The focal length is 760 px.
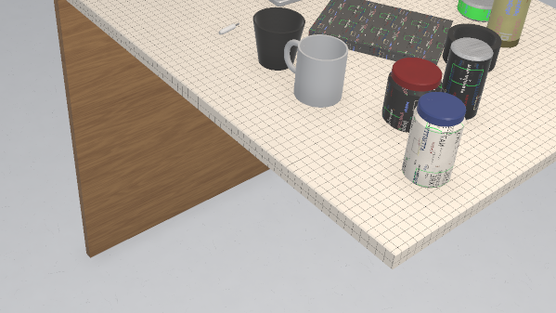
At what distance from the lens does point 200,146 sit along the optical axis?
205.0 centimetres

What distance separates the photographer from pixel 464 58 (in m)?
1.158

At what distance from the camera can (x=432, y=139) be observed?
103.7 cm

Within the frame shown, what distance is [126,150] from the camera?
1.875 metres

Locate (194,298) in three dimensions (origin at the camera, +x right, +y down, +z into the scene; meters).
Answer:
(-0.210, 0.356, 1.914)

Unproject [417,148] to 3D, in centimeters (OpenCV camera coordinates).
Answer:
(19.5, -1.2, 106.0)

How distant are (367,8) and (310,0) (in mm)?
124

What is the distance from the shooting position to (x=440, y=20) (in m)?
1.449

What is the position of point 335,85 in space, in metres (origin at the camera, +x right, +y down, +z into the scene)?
(0.093, -0.114, 1.218)

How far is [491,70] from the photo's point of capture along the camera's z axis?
4.453 feet

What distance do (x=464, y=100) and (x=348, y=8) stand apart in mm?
364

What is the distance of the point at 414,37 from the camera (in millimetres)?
1392

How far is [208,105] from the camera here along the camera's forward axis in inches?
48.27

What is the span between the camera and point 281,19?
1327 mm

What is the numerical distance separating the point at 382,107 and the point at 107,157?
2.821ft
